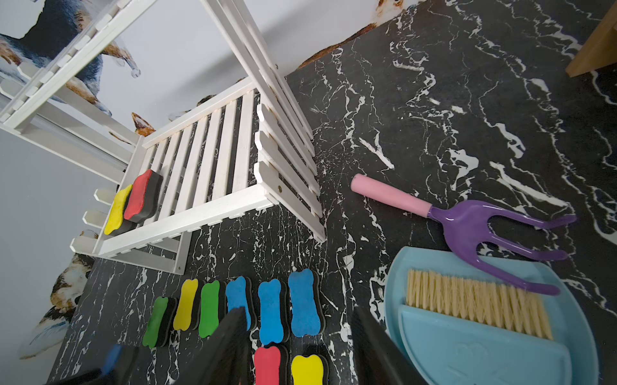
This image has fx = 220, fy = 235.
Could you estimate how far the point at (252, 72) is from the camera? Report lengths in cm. The depth is 22.1 centimeters.
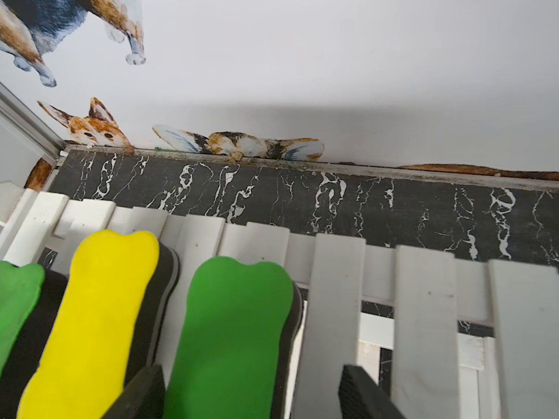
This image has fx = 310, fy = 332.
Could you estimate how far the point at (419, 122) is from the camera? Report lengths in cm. The depth is 40.8 centimeters.
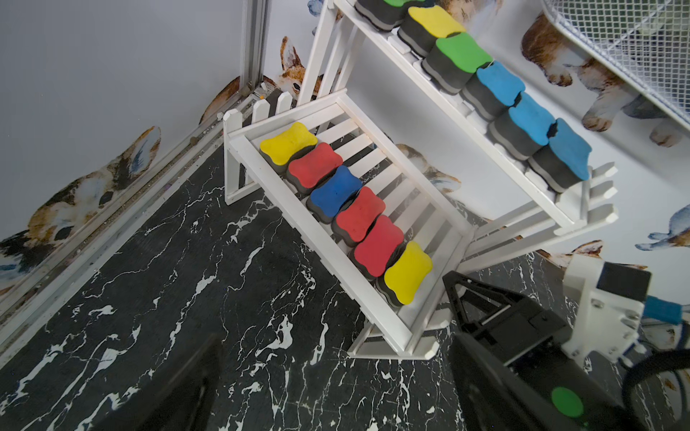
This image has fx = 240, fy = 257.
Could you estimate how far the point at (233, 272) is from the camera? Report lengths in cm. The depth is 34.1 centimeters.
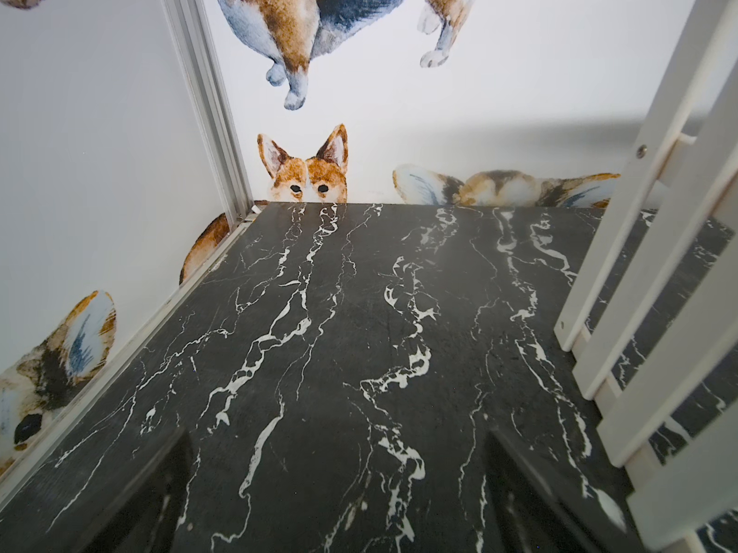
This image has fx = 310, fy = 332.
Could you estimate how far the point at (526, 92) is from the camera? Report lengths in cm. The depth is 38.2 centimeters.
